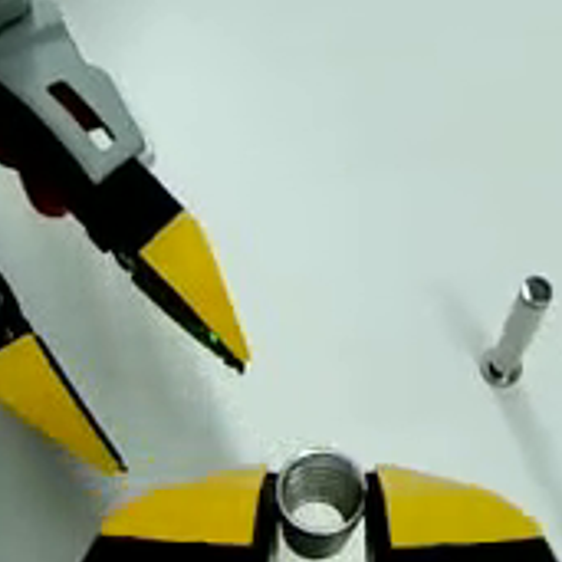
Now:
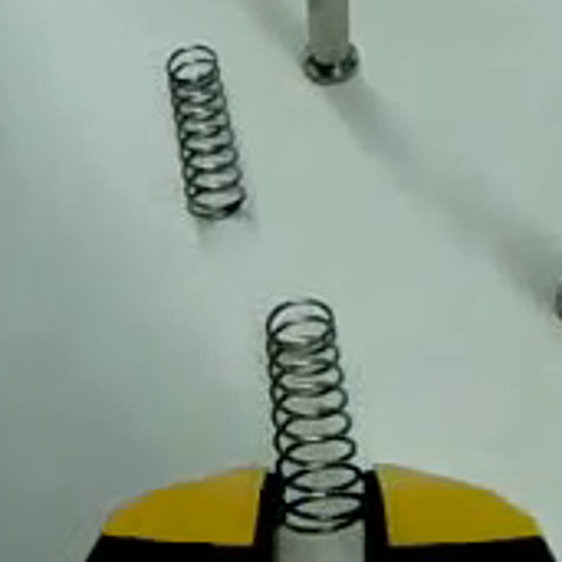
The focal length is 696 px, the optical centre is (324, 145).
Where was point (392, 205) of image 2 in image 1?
out of view
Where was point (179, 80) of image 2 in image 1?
out of view
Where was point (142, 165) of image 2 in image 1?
out of view
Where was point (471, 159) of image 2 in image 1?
out of view
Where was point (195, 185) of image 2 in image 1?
out of view
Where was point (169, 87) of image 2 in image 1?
out of view
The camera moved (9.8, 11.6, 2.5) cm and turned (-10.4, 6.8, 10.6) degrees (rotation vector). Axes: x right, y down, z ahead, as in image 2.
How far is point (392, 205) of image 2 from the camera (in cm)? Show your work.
Same point in image 1: out of view, so can't triangulate
Depth ~ 18.0 cm
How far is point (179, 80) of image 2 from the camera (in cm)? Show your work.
Same point in image 1: out of view, so can't triangulate
Depth ~ 20.2 cm
